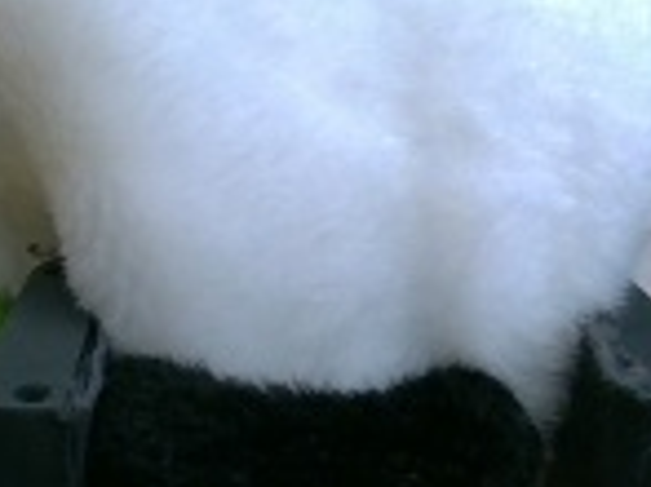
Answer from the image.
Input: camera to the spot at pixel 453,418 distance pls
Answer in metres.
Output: 0.082 m from the camera.
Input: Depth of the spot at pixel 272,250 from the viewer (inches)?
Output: Close to 3.2 in.
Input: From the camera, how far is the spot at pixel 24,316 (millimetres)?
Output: I'd estimate 85 mm.
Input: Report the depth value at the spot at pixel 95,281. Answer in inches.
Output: 3.3 in or so.
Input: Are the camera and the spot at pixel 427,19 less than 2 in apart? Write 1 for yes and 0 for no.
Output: 0
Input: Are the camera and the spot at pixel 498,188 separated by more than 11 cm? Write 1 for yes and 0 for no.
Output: 0
